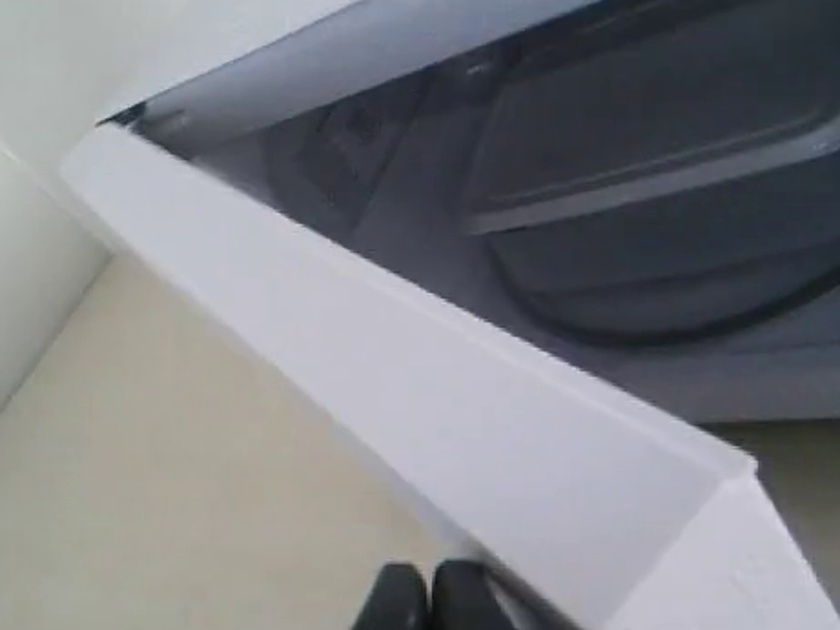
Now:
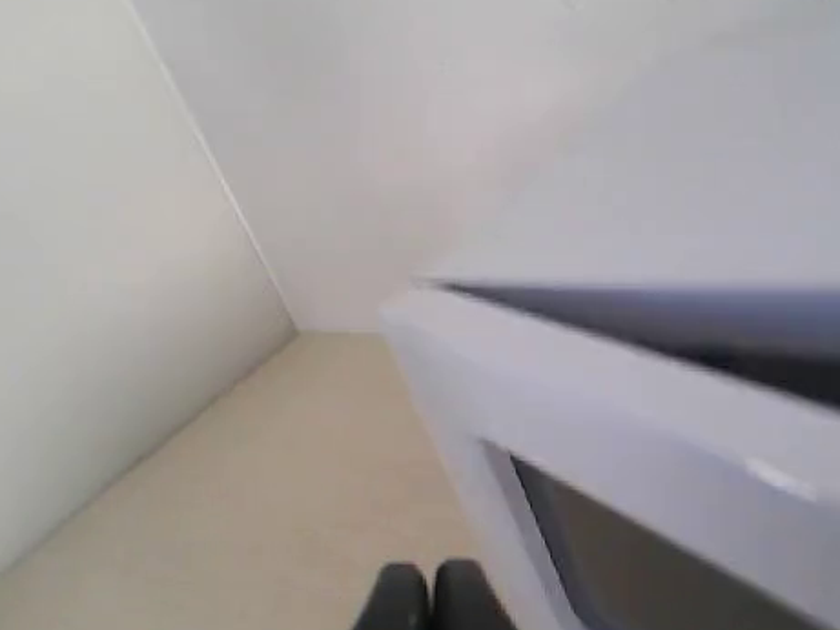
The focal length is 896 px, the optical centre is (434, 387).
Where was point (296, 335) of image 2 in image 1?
[109, 259]
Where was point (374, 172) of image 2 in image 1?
[99, 46]
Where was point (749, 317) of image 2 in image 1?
[408, 23]
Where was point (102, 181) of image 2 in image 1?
out of view
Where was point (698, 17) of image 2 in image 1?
out of view
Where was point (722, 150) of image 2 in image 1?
out of view
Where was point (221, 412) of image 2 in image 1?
[51, 359]
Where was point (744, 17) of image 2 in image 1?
out of view
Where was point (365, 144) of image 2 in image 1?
[76, 18]
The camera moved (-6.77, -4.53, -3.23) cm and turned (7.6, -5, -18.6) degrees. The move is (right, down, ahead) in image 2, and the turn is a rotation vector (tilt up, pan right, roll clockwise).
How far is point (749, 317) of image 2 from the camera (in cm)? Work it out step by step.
Same point in image 1: (408, 23)
Lens distortion: small
With the camera's turn undone = (408, 23) rotated by (-7.6, 5, 18.6) degrees = (579, 174)
Disparity in x = 579 - 749 = -170 px
Pixels from centre = 579 - 434 = 145 px
Depth = (focal length × move right - pixels from centre × move ahead) / disparity = (896 × (-6.77) - 145 × (-3.23)) / (-170) = (-6065.92 - (-468.35)) / (-170) = -5597.57 / (-170) = 32.9 cm
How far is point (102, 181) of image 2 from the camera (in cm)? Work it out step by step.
Same point in image 1: out of view, so can't triangulate
Depth ≈ 92.5 cm
